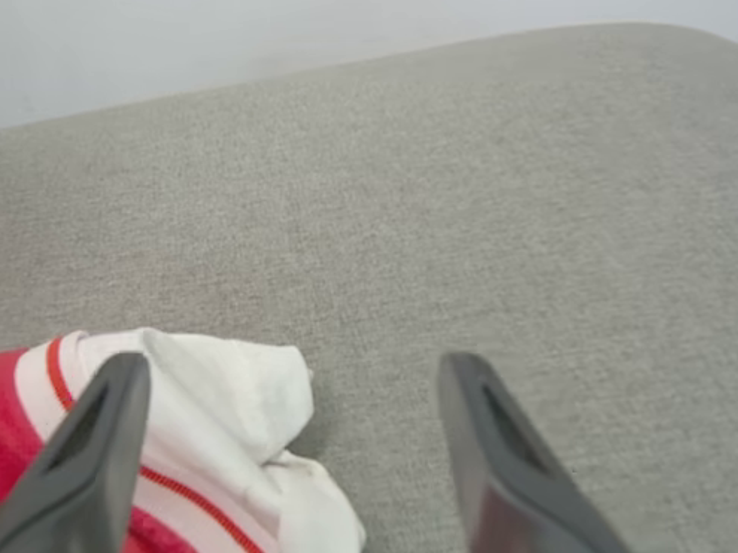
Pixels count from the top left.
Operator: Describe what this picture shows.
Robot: A red and white piece of fabric lies on a grey, woven-looking upholstered surface, with two blurry grey gripper fingers in the foreground and a pale background at the top.
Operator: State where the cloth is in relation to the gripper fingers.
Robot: The cloth is behind and next to the left gripper finger.
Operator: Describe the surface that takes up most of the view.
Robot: It is a plain grey surface with a woven fabric texture, like upholstery.
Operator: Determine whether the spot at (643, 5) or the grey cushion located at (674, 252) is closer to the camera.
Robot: Should be the grey cushion located at (674, 252).
